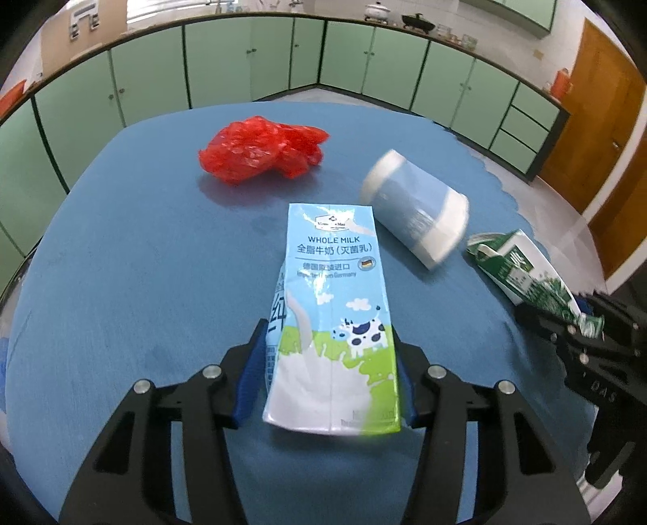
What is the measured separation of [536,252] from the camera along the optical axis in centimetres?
14.5

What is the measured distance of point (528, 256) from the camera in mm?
145

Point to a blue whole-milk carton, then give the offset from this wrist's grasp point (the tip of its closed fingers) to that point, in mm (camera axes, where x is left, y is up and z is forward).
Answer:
[332, 315], offset (-3, 14, -30)

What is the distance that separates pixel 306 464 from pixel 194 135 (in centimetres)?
34.3

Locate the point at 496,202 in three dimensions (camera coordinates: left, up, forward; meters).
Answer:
(-0.194, 0.071, 0.229)

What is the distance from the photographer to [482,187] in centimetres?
24.1

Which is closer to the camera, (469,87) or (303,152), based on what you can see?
(303,152)

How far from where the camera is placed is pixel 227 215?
17.6cm

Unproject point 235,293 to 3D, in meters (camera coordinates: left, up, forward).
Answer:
(0.053, -0.017, 0.140)

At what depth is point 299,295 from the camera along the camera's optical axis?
106 mm

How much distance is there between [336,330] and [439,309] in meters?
0.087

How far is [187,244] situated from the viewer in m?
0.156

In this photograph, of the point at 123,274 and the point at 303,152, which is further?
the point at 303,152

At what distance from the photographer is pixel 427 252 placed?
0.492 ft

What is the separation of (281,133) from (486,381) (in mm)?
224

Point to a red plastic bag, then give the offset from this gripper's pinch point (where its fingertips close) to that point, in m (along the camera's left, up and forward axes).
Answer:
[263, 150], offset (0.045, 0.118, 0.033)

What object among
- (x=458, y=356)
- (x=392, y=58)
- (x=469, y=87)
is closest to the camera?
(x=458, y=356)

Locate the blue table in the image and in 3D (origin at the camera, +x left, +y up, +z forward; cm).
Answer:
[121, 263], at (15.3, 0.1, 13.9)

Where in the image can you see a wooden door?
(595, 121)

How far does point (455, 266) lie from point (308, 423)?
15.4 cm

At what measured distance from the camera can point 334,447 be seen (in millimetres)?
97
